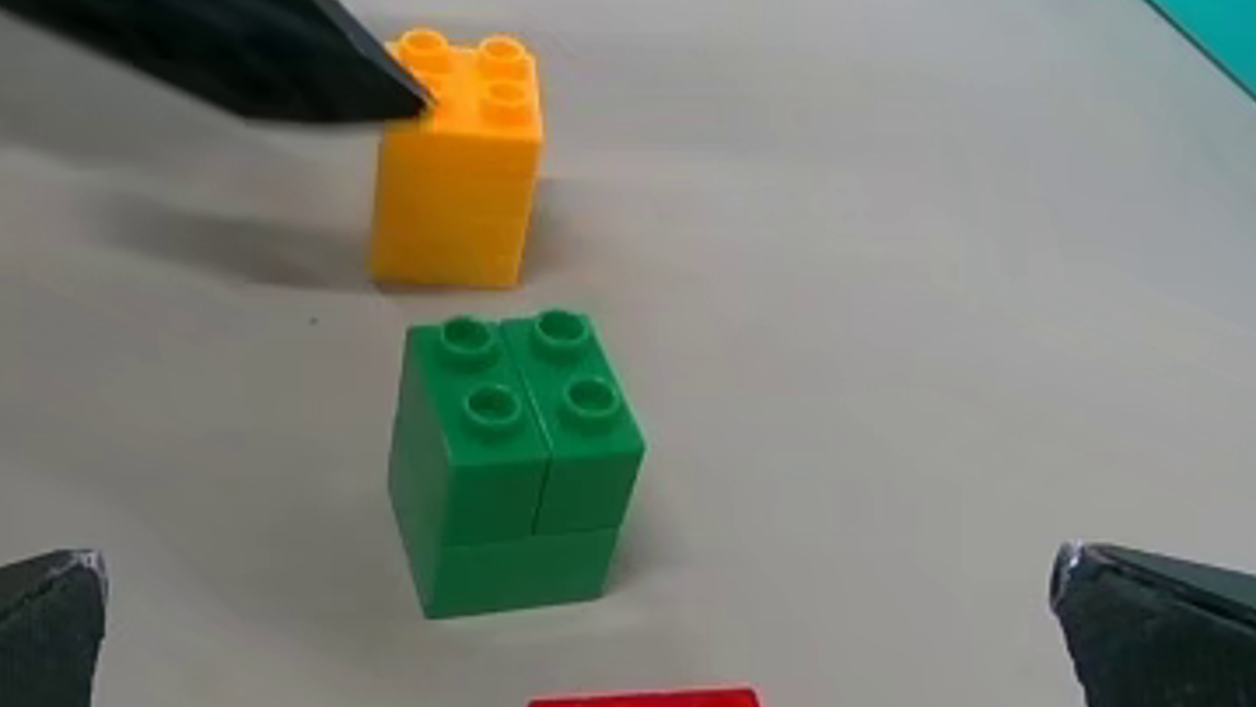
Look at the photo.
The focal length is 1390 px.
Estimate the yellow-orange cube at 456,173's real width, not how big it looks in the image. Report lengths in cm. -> 2.9 cm
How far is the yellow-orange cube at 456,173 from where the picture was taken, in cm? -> 25.9 cm
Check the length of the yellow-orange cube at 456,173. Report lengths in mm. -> 47 mm
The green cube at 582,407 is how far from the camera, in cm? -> 20.9 cm
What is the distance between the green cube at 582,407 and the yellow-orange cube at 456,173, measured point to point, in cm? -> 7.0 cm
